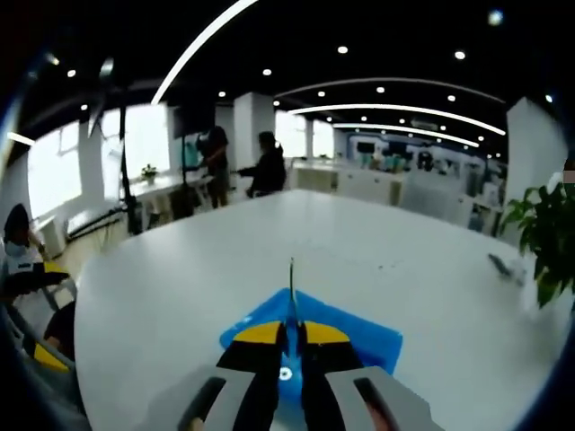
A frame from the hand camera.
### From the camera, how far is the point at (164,97)?
Options: 5 feet | 2 feet | 9 feet
9 feet

### What distance is the point at (278,132) from the camera at?
Options: 11 feet | 16 feet | 23 feet | 8 feet
16 feet

### Of the point at (146,255) and the point at (428,343), which sits deeper in the scene?
Options: the point at (146,255) | the point at (428,343)
the point at (146,255)

### Tell me how far into the scene the point at (391,136) sits, measured from the camera.
Options: 15 feet | 8 feet | 28 feet
15 feet

### Is the point at (271,118) less than 30 feet away from where the picture was taken?
Options: Yes | No
Yes

### Find the real distance, not the image one, between the point at (271,118) and the point at (311,317).
Options: 53 feet | 28 feet | 15 feet
15 feet

